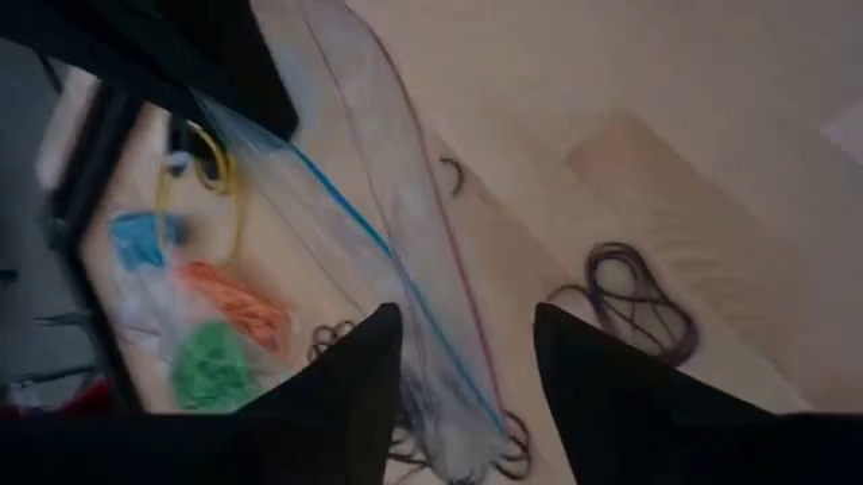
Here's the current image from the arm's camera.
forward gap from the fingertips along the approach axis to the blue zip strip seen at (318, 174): 0.26 m
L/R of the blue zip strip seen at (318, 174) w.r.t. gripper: left
